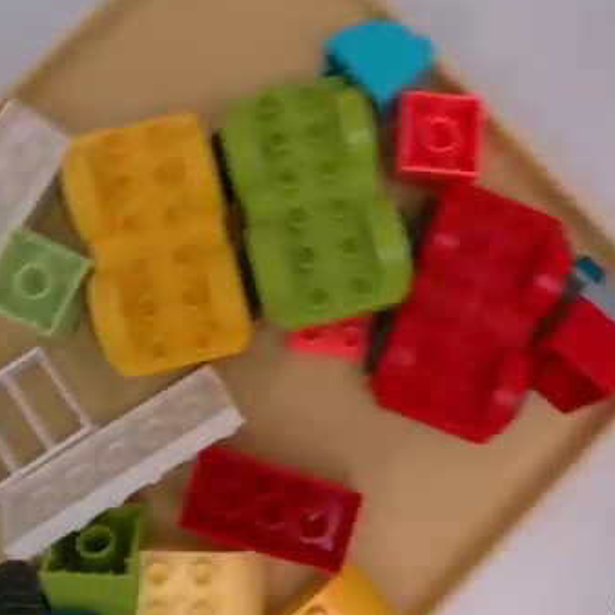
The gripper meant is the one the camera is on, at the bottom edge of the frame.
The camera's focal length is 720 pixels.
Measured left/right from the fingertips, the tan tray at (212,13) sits 5.0 cm to the left.
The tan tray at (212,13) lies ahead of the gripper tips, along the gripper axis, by 26.2 cm.
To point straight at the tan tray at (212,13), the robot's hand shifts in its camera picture up.
